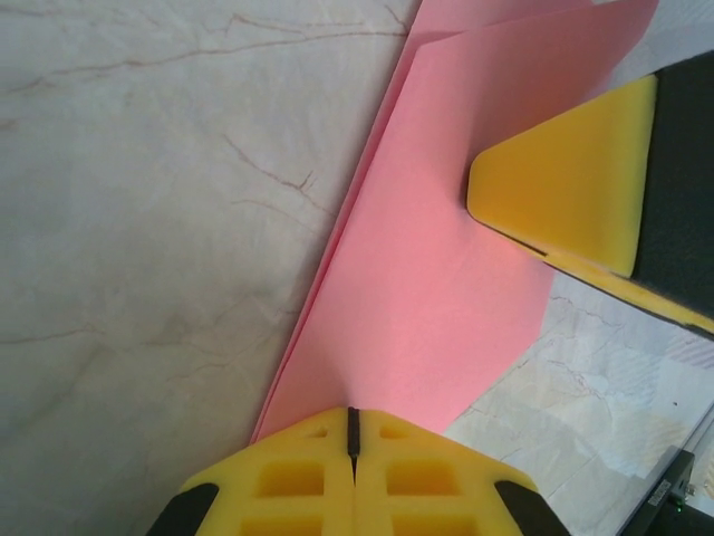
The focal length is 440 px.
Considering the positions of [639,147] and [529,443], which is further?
[529,443]

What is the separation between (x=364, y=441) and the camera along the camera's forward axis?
75mm

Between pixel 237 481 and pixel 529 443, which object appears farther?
pixel 529 443

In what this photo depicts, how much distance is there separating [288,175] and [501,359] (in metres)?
0.097

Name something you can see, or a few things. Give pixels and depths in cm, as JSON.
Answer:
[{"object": "paper", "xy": [446, 269], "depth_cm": 10.9}]

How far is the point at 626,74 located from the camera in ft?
0.525

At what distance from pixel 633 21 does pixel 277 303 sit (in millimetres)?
166

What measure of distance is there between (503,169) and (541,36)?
0.161ft

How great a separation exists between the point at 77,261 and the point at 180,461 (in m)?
0.036

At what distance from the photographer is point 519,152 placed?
92 mm

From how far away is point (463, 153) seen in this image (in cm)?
10.4

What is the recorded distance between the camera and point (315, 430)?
0.080 metres

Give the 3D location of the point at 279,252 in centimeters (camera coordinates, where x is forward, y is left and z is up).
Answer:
(7.6, 1.2, 0.3)

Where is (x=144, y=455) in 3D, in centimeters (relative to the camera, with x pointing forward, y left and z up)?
(6.7, 3.2, -2.9)

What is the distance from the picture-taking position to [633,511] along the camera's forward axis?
0.322 meters

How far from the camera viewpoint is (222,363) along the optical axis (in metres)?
0.073

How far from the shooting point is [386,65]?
8.4 cm

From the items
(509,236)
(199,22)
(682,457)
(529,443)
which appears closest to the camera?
(199,22)
